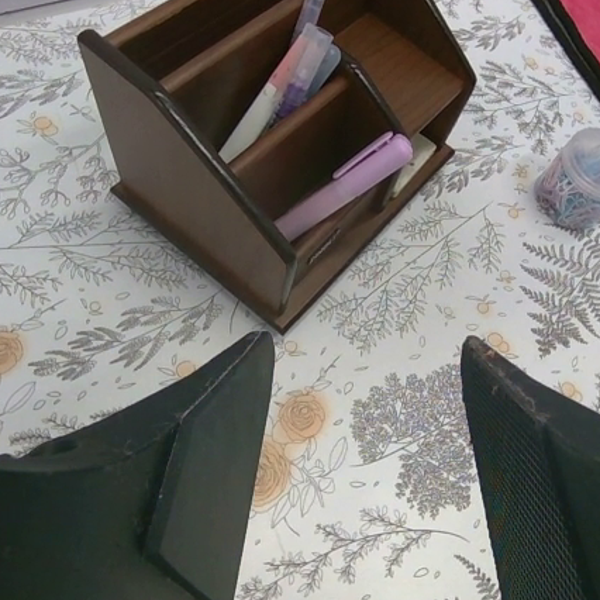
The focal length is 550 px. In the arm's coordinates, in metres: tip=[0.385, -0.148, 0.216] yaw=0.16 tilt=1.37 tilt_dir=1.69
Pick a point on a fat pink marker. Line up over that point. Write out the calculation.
Fat pink marker: pixel (389, 154)
Going straight down, the gripper lands at: (291, 464)
Gap right in the image ≈ 0.032 m
Gap up in the image ≈ 0.146 m
Image right, in the arm's axes = (cos(yaw), sin(yaw)) = (cos(0.16), sin(0.16)) = (0.987, 0.159)
Image up, in the arm's axes = (-sin(yaw), cos(yaw)) = (-0.159, 0.987)
Move = gap right · image right + gap up · image up = 0.032 · (0.987, 0.159) + 0.146 · (-0.159, 0.987) = (0.008, 0.149) m
Target = tip + move = (0.385, -0.148) + (0.008, 0.149) = (0.393, 0.001) m
Length of the move = √(0.008² + 0.149²) = 0.149 m
Lined up already (within 0.02 m)? 0.149 ≥ 0.02, so no
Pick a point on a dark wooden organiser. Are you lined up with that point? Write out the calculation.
Dark wooden organiser: pixel (176, 76)
Going straight down, the gripper lands at: (291, 464)
Gap right in the image ≈ -0.077 m
Gap up in the image ≈ 0.145 m
Image right, in the arm's axes = (cos(yaw), sin(yaw)) = (cos(0.16), sin(0.16)) = (0.987, 0.159)
Image up, in the arm's axes = (-sin(yaw), cos(yaw)) = (-0.159, 0.987)
Move = gap right · image right + gap up · image up = -0.077 · (0.987, 0.159) + 0.145 · (-0.159, 0.987) = (-0.099, 0.131) m
Target = tip + move = (0.385, -0.148) + (-0.099, 0.131) = (0.286, -0.017) m
Length of the move = √((-0.099)² + 0.131²) = 0.164 m
Lined up (within 0.02 m)? 0.164 ≥ 0.02, so no
